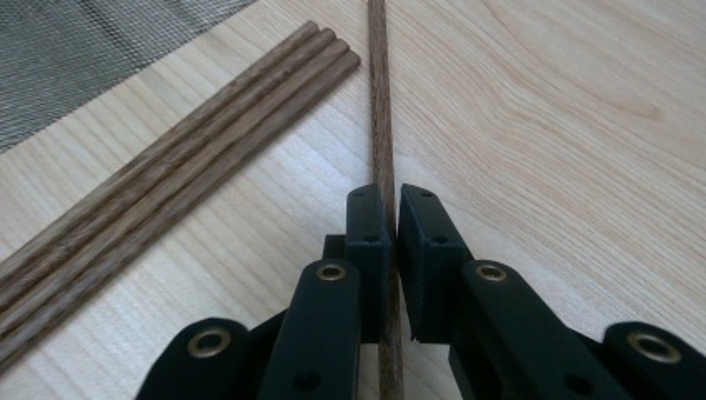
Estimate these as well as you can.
Which has the larger distance to the camera, point (105, 89) or point (105, 362)? Reply in plain English. In this photo, of point (105, 89) and point (105, 362), the more distant one is point (105, 89).
Tell me how far into the scene point (198, 115) sits, measured from the camera. Reply in plain English. The estimated depth of point (198, 115) from the camera is 12.6 cm.
closer to camera: point (588, 204) or point (475, 270)? Reply in plain English. From the camera's viewpoint, the closer of point (588, 204) and point (475, 270) is point (475, 270).
